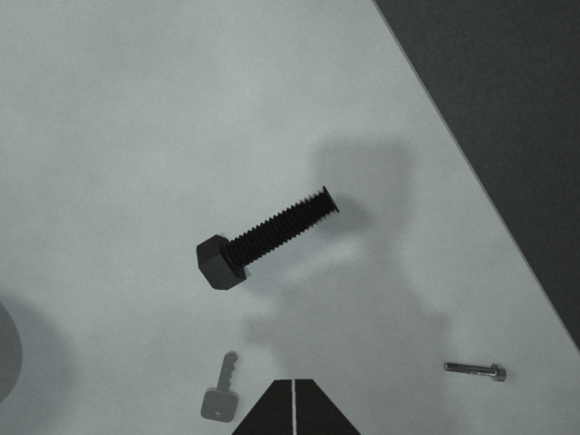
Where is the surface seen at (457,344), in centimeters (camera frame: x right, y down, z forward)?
(9.9, 7.5, 22.8)

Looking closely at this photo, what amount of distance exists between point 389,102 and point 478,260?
10.1 centimetres

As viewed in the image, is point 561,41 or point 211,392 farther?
point 561,41

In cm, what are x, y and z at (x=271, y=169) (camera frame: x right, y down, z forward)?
(-1.0, -2.5, 20.1)

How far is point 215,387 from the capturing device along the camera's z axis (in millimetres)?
233

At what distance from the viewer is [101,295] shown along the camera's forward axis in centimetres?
21.7

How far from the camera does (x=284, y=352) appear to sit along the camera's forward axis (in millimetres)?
228

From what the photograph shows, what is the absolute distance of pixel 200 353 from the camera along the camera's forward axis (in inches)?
8.93

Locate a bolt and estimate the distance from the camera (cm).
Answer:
(258, 241), 19.0 cm

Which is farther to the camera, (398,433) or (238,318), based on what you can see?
(398,433)

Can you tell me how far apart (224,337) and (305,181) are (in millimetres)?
102

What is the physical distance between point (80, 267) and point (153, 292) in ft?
0.135

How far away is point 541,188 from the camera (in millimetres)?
1053

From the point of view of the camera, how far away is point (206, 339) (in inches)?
8.85

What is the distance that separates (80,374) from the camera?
0.229 meters

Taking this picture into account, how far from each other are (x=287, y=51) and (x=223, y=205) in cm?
8.3

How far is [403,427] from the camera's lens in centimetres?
24.2

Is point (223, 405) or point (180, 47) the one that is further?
point (223, 405)

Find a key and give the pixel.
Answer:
(221,394)
